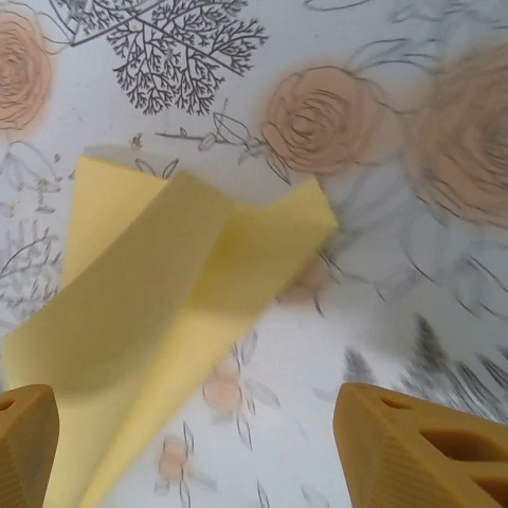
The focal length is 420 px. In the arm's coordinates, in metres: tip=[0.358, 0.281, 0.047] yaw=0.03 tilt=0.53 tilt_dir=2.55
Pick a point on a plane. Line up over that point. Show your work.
Plane: pixel (162, 286)
Spot straight below the gripper: (245, 352)
Gap right in the picture: about -0.018 m
Gap up in the picture: about 0.022 m
Picture right, in the arm's axes = (cos(yaw), sin(yaw)) = (cos(0.03), sin(0.03)) = (1.000, 0.030)
Picture up, in the arm's axes = (-sin(yaw), cos(yaw)) = (-0.030, 1.000)
Move = gap right * picture right + gap up * picture up = -0.018 * (1.000, 0.030) + 0.022 * (-0.030, 1.000) = (-0.019, 0.021) m
Target = tip + move = (0.358, 0.281) + (-0.019, 0.021) = (0.339, 0.302) m
Length of the move = sqrt((-0.019)^2 + 0.021^2) = 0.028 m
Lined up already (within 0.02 m)? 0.028 >= 0.02, so no
